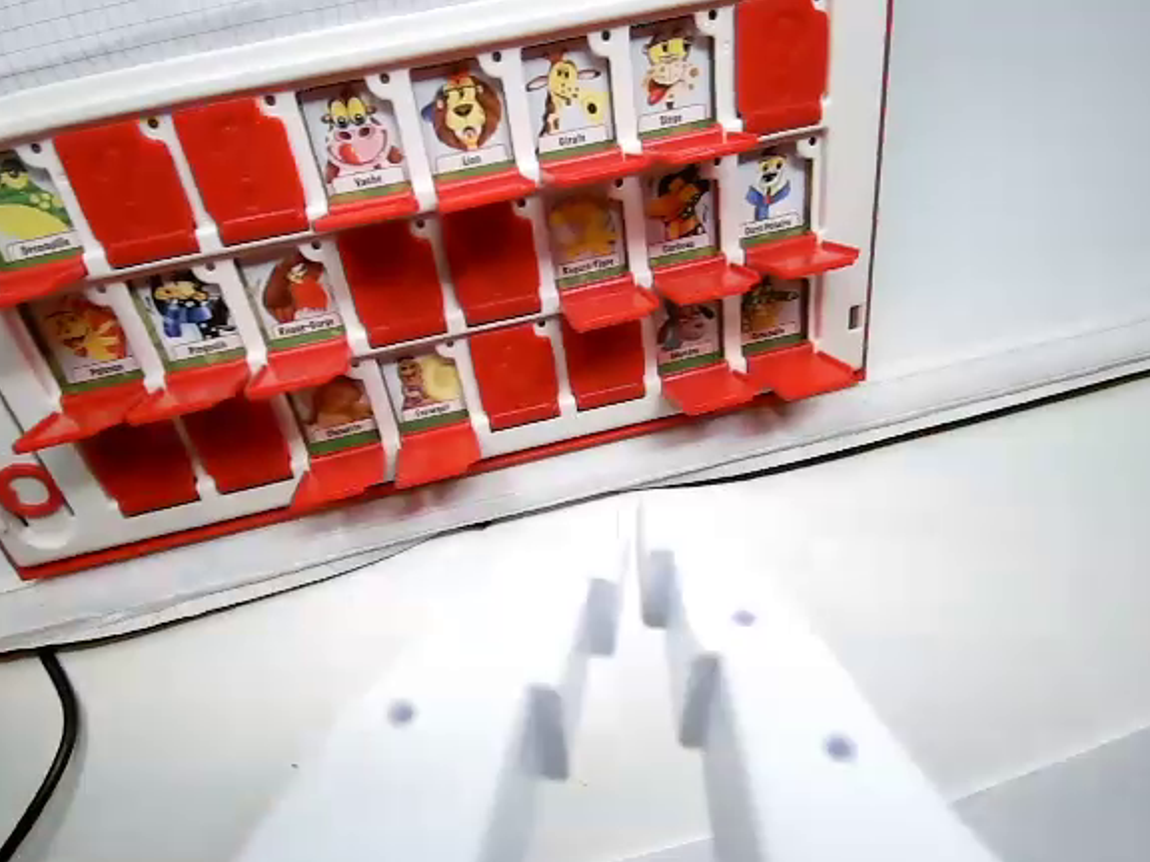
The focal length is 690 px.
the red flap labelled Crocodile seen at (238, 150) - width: 2.8 centimeters.
